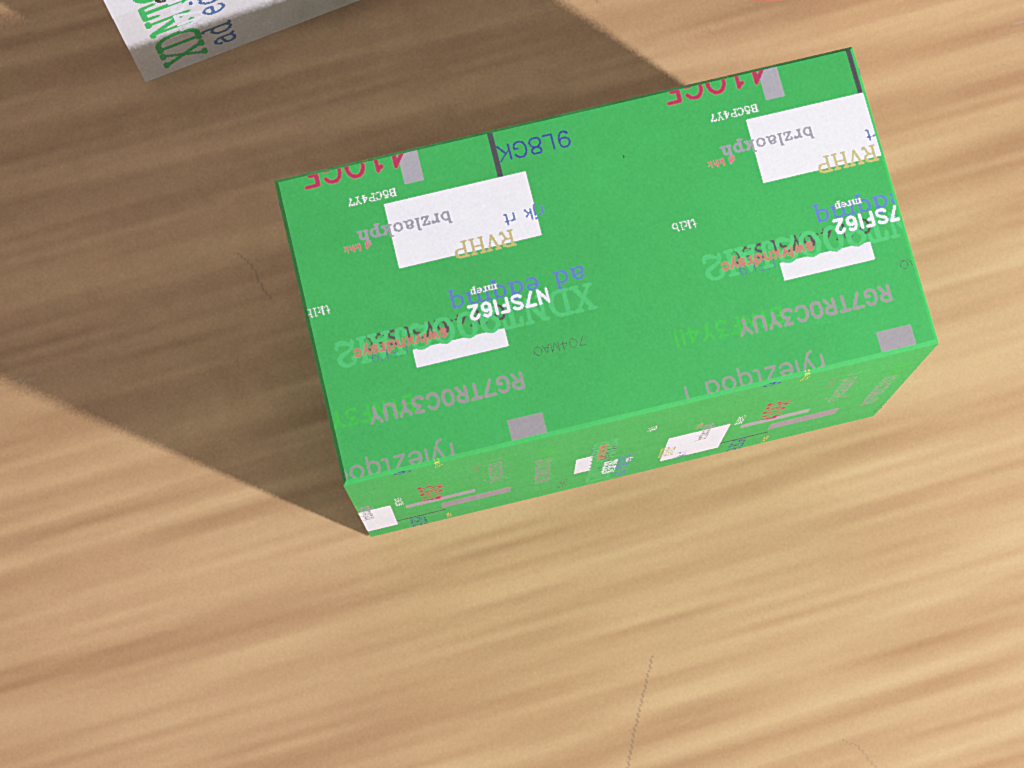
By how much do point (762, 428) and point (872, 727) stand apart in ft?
0.238

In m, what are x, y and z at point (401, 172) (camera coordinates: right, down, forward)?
(-0.022, -0.042, 0.411)

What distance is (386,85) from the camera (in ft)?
1.629

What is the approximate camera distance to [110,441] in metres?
0.479

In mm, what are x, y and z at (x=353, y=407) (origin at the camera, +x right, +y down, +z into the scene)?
(-31, 5, 402)

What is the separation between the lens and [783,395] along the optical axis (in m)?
0.421

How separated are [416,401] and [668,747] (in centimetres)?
11.4

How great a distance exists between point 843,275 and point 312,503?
0.139 metres

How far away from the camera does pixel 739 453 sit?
0.478m

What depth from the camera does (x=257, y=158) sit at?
1.617ft

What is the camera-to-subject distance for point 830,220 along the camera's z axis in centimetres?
40.9

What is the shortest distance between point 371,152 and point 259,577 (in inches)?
4.09

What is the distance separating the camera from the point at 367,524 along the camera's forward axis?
454 millimetres

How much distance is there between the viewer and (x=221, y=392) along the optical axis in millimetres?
482

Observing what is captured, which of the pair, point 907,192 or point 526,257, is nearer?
point 526,257

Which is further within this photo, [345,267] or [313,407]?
[313,407]

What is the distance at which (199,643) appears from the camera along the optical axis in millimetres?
470

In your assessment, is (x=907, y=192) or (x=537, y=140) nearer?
(x=537, y=140)

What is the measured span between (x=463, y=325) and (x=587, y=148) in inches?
1.72

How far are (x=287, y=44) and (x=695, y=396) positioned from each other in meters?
0.156

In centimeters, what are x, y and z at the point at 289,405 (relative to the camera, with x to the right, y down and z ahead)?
(-5.2, 0.5, 48.1)
